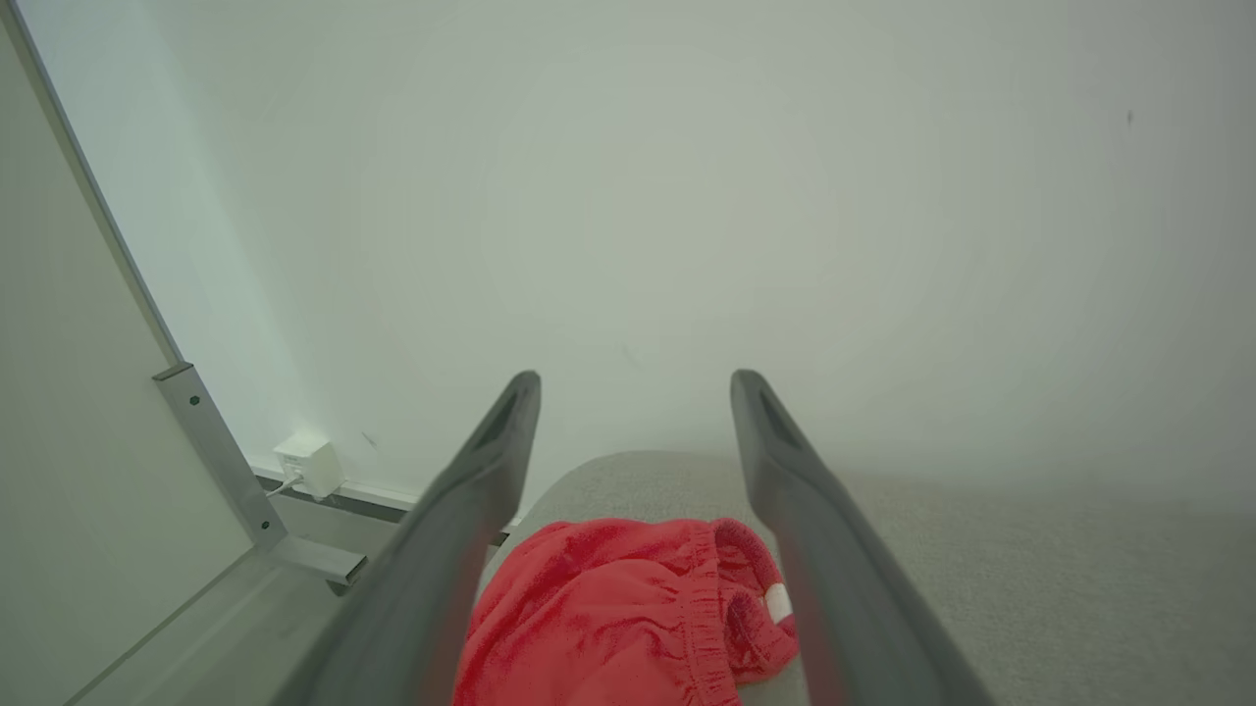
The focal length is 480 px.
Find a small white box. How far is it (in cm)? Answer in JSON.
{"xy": [307, 454], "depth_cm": 81.5}
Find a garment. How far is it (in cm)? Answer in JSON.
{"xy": [625, 619], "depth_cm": 22.5}
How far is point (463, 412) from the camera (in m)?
0.666
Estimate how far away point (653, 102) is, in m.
0.429
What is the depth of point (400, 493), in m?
0.799
